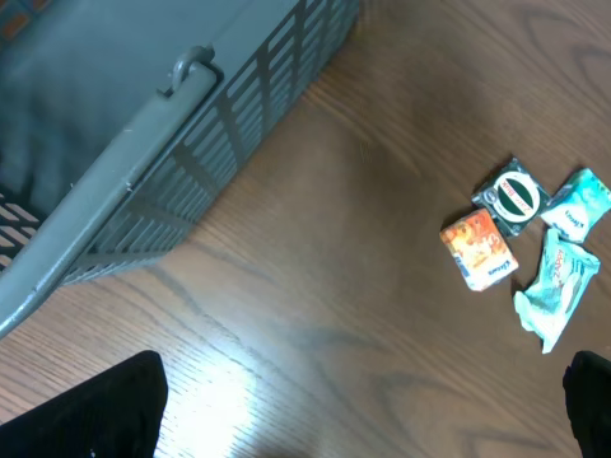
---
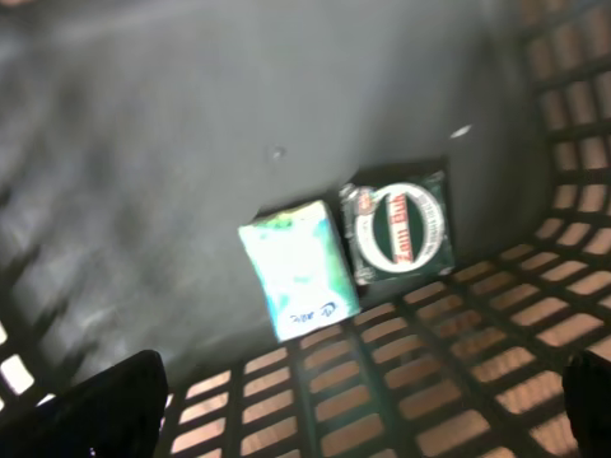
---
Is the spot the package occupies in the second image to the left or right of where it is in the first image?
Left.

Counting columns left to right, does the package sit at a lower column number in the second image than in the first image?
Yes.

